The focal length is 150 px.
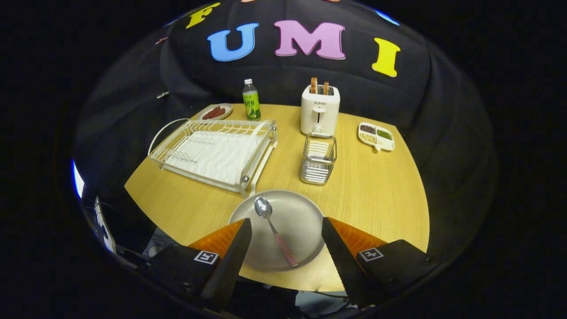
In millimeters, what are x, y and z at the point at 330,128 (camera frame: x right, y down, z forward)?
(140, -136, 445)

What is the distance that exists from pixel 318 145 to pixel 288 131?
181 mm

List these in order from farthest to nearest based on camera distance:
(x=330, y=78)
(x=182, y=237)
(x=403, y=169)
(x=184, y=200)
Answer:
1. (x=330, y=78)
2. (x=403, y=169)
3. (x=184, y=200)
4. (x=182, y=237)

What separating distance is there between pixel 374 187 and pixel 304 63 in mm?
667

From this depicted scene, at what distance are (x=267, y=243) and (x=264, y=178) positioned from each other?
0.185 metres

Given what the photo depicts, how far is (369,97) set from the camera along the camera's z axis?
1.945 ft

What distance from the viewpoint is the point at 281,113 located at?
2.019ft

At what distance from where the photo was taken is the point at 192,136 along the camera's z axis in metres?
0.498

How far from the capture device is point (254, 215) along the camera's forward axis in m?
0.281

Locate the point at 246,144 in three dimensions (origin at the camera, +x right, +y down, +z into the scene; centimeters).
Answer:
(-13.2, -7.7, 44.8)

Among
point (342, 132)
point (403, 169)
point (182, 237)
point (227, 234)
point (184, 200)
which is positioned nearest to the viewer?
point (227, 234)

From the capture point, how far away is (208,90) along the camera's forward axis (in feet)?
2.344

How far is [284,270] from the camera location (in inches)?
7.64

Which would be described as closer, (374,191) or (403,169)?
(374,191)

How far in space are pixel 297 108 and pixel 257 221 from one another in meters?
0.596

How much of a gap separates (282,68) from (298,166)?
0.576 meters

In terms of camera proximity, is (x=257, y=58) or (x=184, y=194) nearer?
(x=184, y=194)

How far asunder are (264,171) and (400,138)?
0.598 meters

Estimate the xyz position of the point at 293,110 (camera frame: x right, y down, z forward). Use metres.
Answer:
(0.031, -0.293, 0.635)

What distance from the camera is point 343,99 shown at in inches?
25.17

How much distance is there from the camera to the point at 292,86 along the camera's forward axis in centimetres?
63.5

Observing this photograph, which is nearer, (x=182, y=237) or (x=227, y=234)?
(x=227, y=234)

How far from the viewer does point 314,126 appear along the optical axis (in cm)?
44.4
